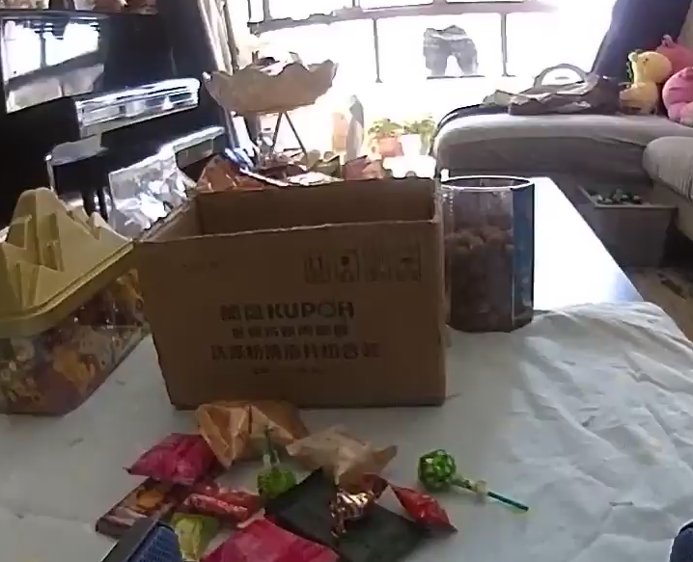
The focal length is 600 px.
Could you estimate how far the spot at pixel (x=98, y=55) is from the camera?
[A] 2.32 meters
[B] 1.23 meters
A
Could you estimate how far the spot at pixel (x=243, y=462) is from the camera?
[A] 1.06 meters
[B] 0.66 meters
[C] 1.72 meters
[D] 0.41 meters
D
Could you estimate how far the spot at pixel (x=584, y=230) is from the camera?
[A] 0.46 meters
[B] 0.86 meters
B
Could you estimate how far the spot at pixel (x=142, y=480) is from the camera?
[A] 0.22 meters
[B] 0.40 meters
B
Could you estimate how far the spot at pixel (x=468, y=412) is from the camera?
[A] 1.05 meters
[B] 0.28 meters
[C] 0.68 meters
[D] 0.44 meters
D
